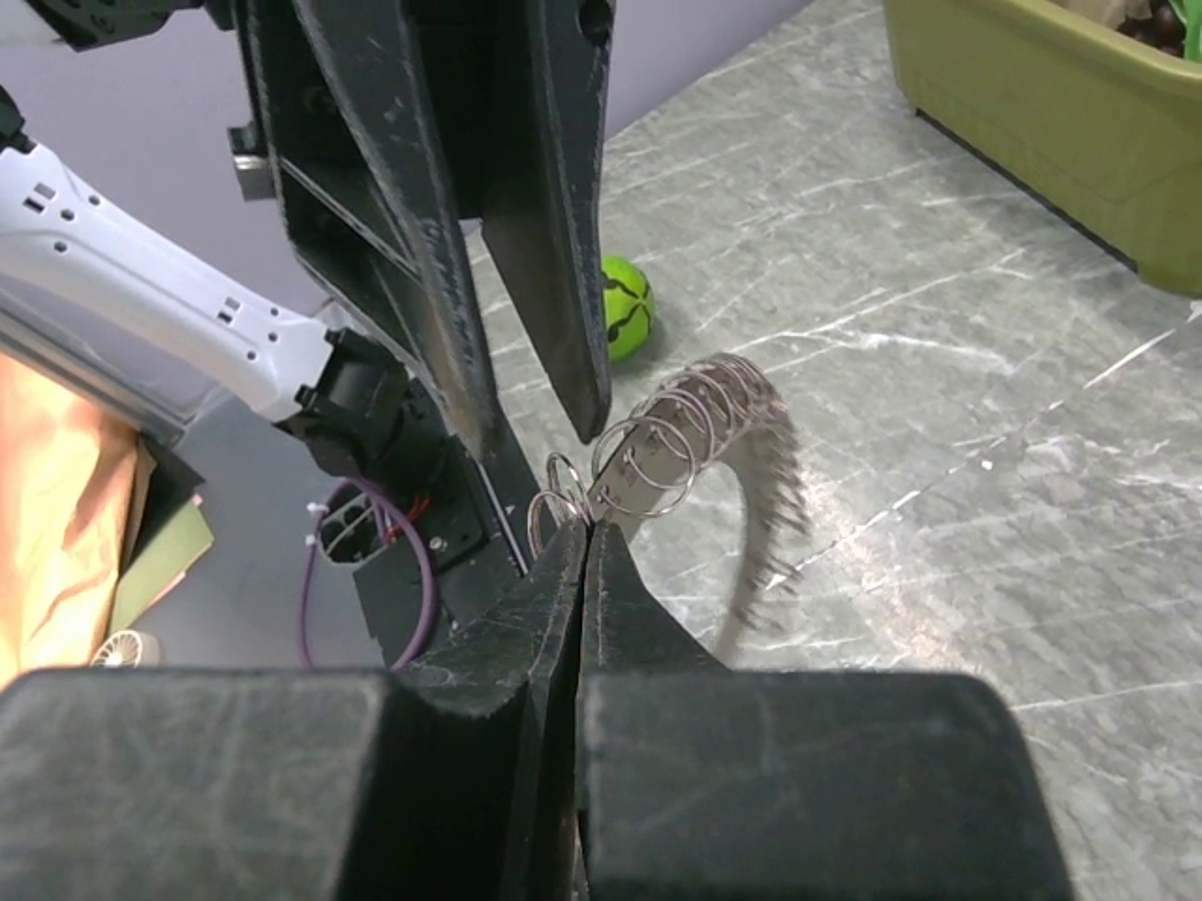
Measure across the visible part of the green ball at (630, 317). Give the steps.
True size ≈ 6.7 cm
Endpoints: (627, 262), (632, 352)
Apparent size = sqrt((632 - 627)^2 + (352 - 262)^2) = 90 px
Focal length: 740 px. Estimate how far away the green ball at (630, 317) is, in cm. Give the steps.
Distance = focal length * true size / apparent size = 740 * 6.7 / 90 = 55.1 cm
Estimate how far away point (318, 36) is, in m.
0.12
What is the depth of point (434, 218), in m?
0.13
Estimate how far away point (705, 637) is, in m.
0.46
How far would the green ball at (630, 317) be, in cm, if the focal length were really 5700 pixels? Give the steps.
Distance = focal length * true size / apparent size = 5700 * 6.7 / 90 = 424.3 cm
